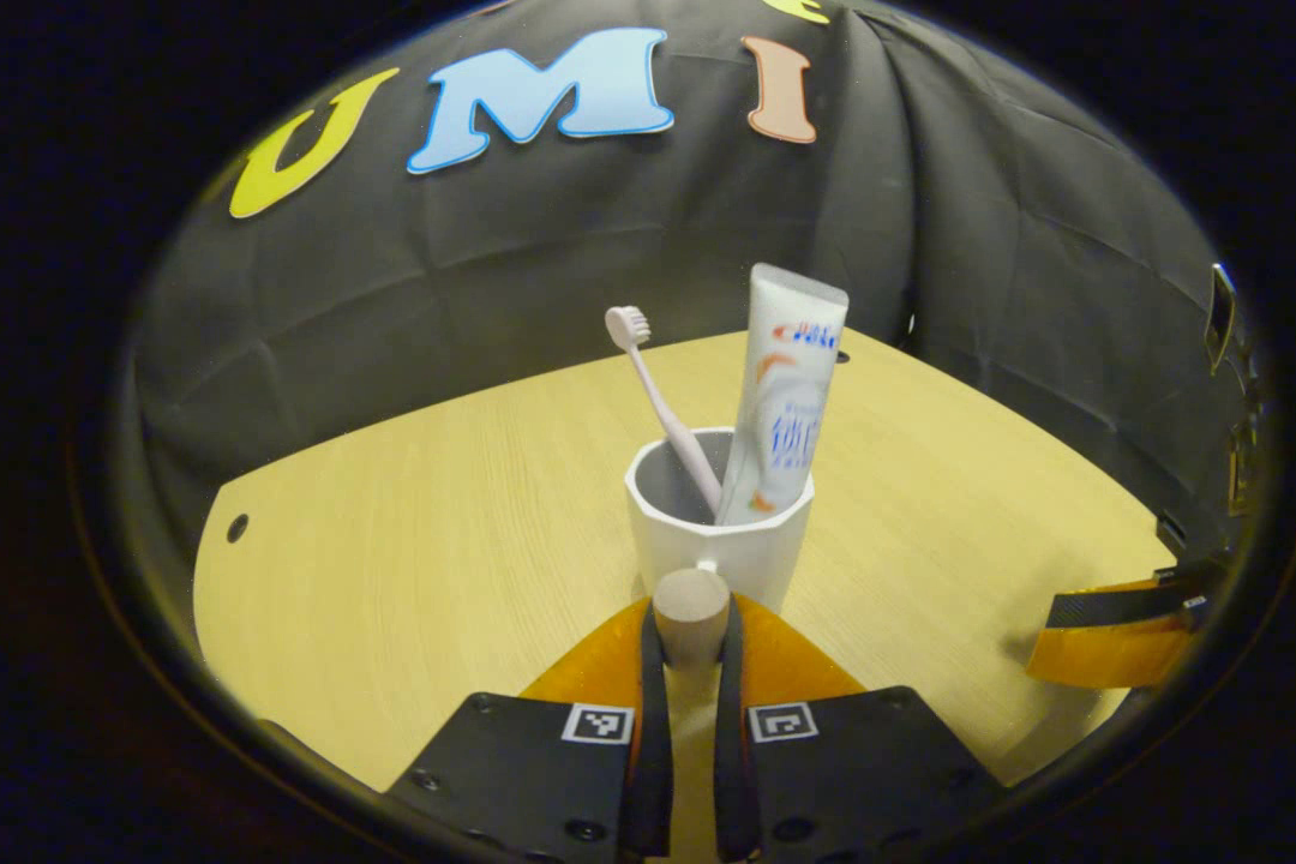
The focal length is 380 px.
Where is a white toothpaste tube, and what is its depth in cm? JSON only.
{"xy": [801, 304], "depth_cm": 11.5}
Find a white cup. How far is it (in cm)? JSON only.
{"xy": [747, 553], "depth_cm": 13.2}
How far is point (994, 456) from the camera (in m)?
0.342
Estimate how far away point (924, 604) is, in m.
0.213
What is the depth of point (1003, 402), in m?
0.616
